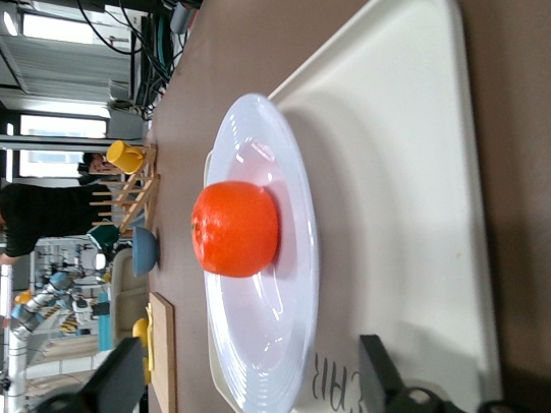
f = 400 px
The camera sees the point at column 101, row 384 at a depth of 11.7 centimetres.
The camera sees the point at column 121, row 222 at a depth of 116.1 centimetres.
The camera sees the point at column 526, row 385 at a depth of 13.0 centimetres.
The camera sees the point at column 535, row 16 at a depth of 12.6 centimetres.
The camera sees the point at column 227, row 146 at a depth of 32.3 centimetres.
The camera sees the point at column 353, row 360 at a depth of 21.6 centimetres.
